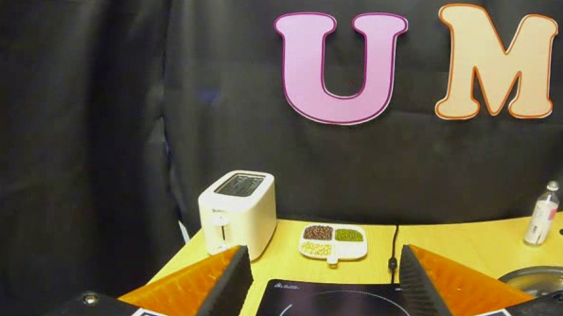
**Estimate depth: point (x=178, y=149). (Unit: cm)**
87.3 cm

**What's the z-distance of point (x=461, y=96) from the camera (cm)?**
59.9 cm

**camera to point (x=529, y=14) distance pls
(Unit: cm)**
46.9 cm

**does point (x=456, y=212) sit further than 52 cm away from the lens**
yes

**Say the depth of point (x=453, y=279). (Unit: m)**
0.103 m

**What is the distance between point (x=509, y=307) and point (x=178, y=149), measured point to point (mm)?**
896 mm

